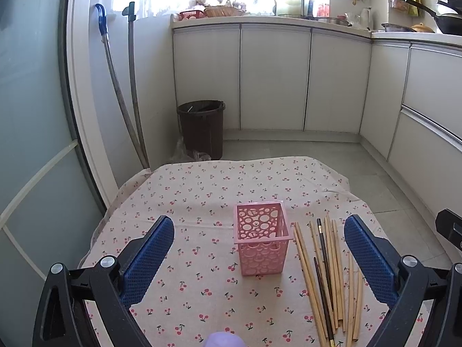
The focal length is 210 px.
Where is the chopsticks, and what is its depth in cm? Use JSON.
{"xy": [329, 281], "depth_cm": 28.9}
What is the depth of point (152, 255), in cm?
8.0
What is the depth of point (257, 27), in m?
1.002
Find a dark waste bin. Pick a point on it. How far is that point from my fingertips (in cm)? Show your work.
Where the fingertips would meet: pixel (259, 214), depth ≈ 13.1 cm
Dark waste bin: pixel (201, 128), depth ≈ 99.5 cm
Ahead = object depth − fingertip depth = 99.5 − 13.1 = 86.4 cm
Right of the fingertips ≈ -28.6 cm
Down from the fingertips ≈ -18.8 cm
Straight-line distance = √(ahead² + right² + down²) = √(86.4² + (-28.6)² + (-18.8)²) = 92.9 cm
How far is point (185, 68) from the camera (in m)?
1.100
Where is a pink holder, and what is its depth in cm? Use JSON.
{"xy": [262, 239], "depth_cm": 25.5}
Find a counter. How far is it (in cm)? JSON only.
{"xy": [271, 21], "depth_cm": 97.8}
